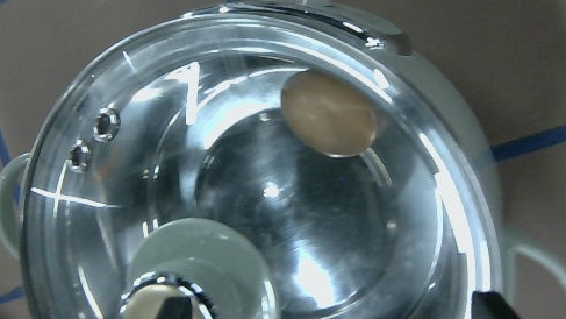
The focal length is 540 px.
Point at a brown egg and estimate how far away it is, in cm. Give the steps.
Location: (328, 114)
Opposite edges: (281, 94), (375, 136)
Span in the image = sqrt((375 - 281)^2 + (136 - 94)^2) = 103 px
Physical span ≈ 5.5 cm
Distance from the camera = focal length * physical span / span in the image = 540 * 5.5 / 103 = 28.8 cm
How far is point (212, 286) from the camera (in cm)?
20.4
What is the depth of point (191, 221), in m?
0.231
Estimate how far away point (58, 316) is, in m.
0.283
